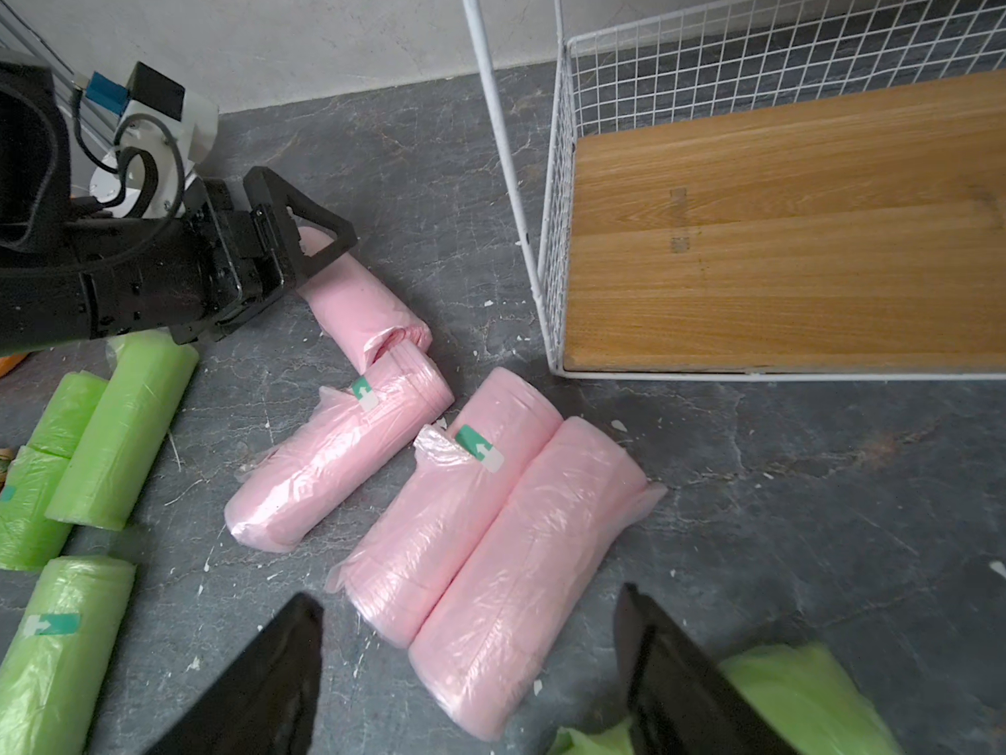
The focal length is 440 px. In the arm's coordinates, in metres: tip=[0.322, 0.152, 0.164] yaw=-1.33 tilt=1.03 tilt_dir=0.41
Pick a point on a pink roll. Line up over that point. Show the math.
Pink roll: pixel (400, 568)
Spot straight below the gripper: (551, 628)
Gap right in the picture ≈ -0.068 m
Gap up in the picture ≈ 0.023 m
Picture right, in the arm's axes = (cos(yaw), sin(yaw)) = (cos(-1.33), sin(-1.33)) = (0.238, -0.971)
Picture up, in the arm's axes = (-sin(yaw), cos(yaw)) = (0.971, 0.238)
Move = gap right * picture right + gap up * picture up = -0.068 * (0.238, -0.971) + 0.023 * (0.971, 0.238) = (0.006, 0.072) m
New position = tip + move = (0.322, 0.152) + (0.006, 0.072) = (0.328, 0.224) m
Distance to move = sqrt(0.006^2 + 0.072^2) = 0.072 m
Lined up to begin with (within 0.02 m)? 0.072 >= 0.02, so no
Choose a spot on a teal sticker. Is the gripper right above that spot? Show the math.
Teal sticker: pixel (475, 444)
Spot straight below the gripper: (551, 628)
Gap right in the picture ≈ -0.032 m
Gap up in the picture ≈ 0.077 m
Picture right, in the arm's axes = (cos(yaw), sin(yaw)) = (cos(-1.33), sin(-1.33)) = (0.238, -0.971)
Picture up, in the arm's axes = (-sin(yaw), cos(yaw)) = (0.971, 0.238)
Move = gap right * picture right + gap up * picture up = -0.032 * (0.238, -0.971) + 0.077 * (0.971, 0.238) = (0.067, 0.049) m
New position = tip + move = (0.322, 0.152) + (0.067, 0.049) = (0.389, 0.201) m
Distance to move = sqrt(0.067^2 + 0.049^2) = 0.083 m
Lined up (within 0.02 m)? 0.083 >= 0.02, so no
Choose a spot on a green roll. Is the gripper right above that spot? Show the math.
Green roll: pixel (38, 712)
Spot straight below the gripper: (551, 628)
Gap right in the picture ≈ -0.285 m
Gap up in the picture ≈ -0.037 m
Picture right, in the arm's axes = (cos(yaw), sin(yaw)) = (cos(-1.33), sin(-1.33)) = (0.238, -0.971)
Picture up, in the arm's axes = (-sin(yaw), cos(yaw)) = (0.971, 0.238)
Move = gap right * picture right + gap up * picture up = -0.285 * (0.238, -0.971) + (-0.037) * (0.971, 0.238) = (-0.104, 0.268) m
New position = tip + move = (0.322, 0.152) + (-0.104, 0.268) = (0.218, 0.420) m
Distance to move = sqrt((-0.104)^2 + 0.268^2) = 0.287 m
Lined up (within 0.02 m)? 0.287 >= 0.02, so no
